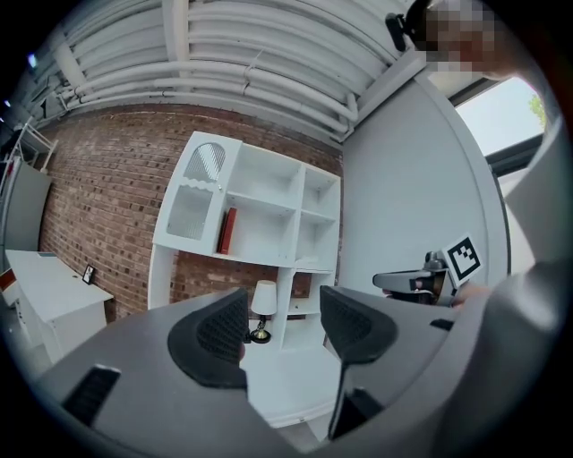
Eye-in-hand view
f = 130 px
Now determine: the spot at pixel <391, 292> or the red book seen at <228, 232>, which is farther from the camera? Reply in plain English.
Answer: Given the spot at pixel <391, 292> and the red book seen at <228, 232>, the farther one from the lens is the red book seen at <228, 232>.
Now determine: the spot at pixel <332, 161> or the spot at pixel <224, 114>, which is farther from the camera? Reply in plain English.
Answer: Given the spot at pixel <332, 161> and the spot at pixel <224, 114>, the farther one from the lens is the spot at pixel <332, 161>.
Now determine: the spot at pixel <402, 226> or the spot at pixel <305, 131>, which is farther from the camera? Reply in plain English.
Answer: Given the spot at pixel <402, 226> and the spot at pixel <305, 131>, the farther one from the lens is the spot at pixel <305, 131>.
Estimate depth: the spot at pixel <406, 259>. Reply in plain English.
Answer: The estimated depth of the spot at pixel <406, 259> from the camera is 649 mm.
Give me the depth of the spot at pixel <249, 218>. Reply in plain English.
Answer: The z-distance from the camera to the spot at pixel <249, 218> is 891 mm.
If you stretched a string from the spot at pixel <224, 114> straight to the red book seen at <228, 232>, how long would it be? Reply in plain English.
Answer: The distance separating the spot at pixel <224, 114> and the red book seen at <228, 232> is roughly 1165 mm.
